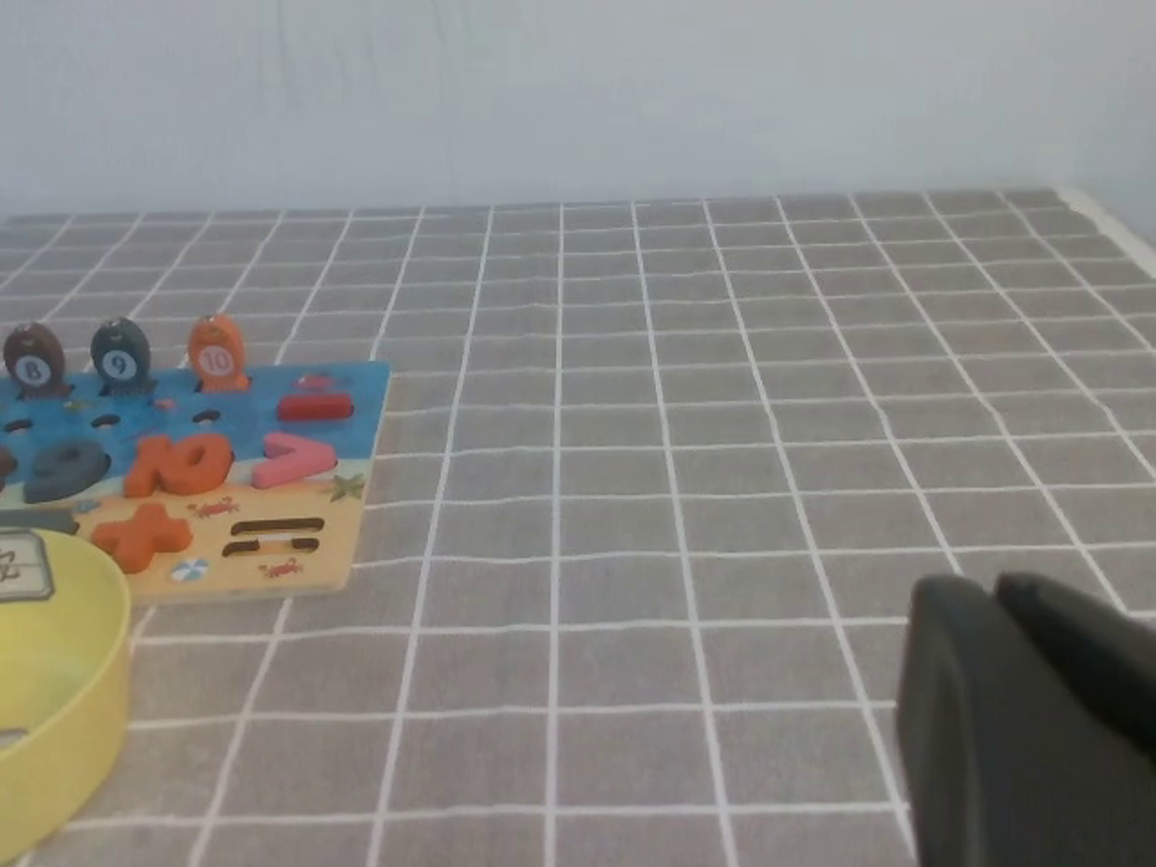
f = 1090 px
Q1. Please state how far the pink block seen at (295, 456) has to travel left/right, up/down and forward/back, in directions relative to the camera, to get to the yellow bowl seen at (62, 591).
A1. left 5.1 cm, down 4.3 cm, back 9.8 cm

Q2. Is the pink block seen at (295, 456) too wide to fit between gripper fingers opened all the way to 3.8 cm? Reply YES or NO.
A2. NO

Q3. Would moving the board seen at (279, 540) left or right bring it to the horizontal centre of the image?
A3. right

